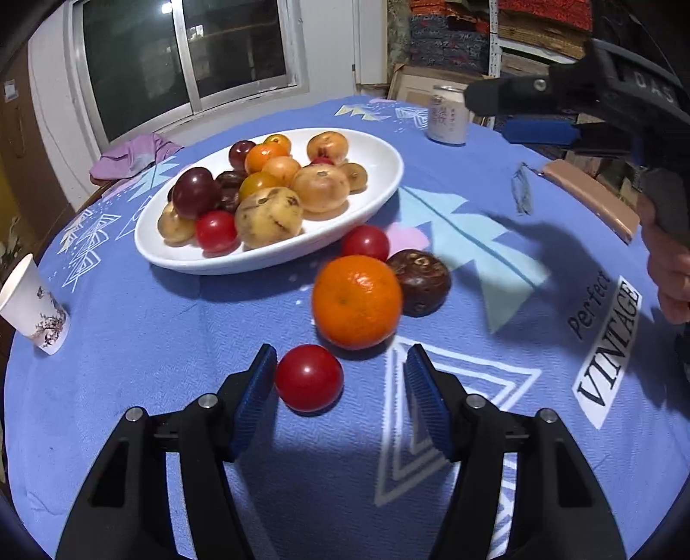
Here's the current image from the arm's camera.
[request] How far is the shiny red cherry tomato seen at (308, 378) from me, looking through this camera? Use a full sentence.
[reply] From the lens, the shiny red cherry tomato seen at (308, 378) is about 10.2 centimetres away.
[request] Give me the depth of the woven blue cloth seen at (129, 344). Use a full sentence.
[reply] Relative to the camera, the woven blue cloth seen at (129, 344) sits at a depth of 14.4 centimetres.
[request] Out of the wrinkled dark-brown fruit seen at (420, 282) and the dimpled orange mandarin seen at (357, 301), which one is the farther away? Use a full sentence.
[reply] Between the wrinkled dark-brown fruit seen at (420, 282) and the dimpled orange mandarin seen at (357, 301), the greater distance from the camera belongs to the wrinkled dark-brown fruit.
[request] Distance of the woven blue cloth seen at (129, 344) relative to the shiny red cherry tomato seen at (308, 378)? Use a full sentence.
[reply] The vector from the shiny red cherry tomato seen at (308, 378) to the woven blue cloth seen at (129, 344) has a length of 14.8 centimetres.
